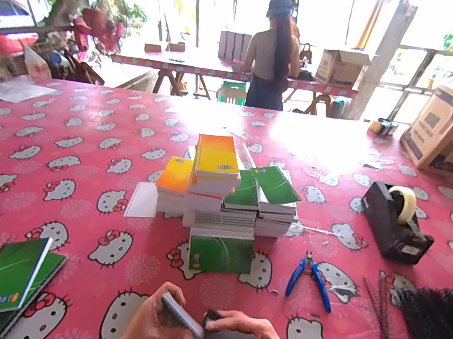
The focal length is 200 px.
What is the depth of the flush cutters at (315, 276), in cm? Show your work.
Edges: (285, 289), (331, 307)
Physical size ≈ 10.5 cm
Size in the image = √((331 − 285)² + (307 − 289)²) = 49 px
Distance = focal length × physical size ÷ size in the image = 200 × 10.5 ÷ 49 = 42.9 cm
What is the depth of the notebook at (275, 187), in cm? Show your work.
Edges: (251, 168), (300, 200)
Physical size ≈ 14.3 cm
Size in the image = √((300 − 251)² + (200 − 168)²) = 59 px
Distance = focal length × physical size ÷ size in the image = 200 × 14.3 ÷ 59 = 48.5 cm
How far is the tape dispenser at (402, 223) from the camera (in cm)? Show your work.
Edges: (377, 181), (413, 265)
Physical size ≈ 24.0 cm
Size in the image = √((413 − 377)² + (265 − 181)²) = 91 px
Distance = focal length × physical size ÷ size in the image = 200 × 24.0 ÷ 91 = 52.7 cm
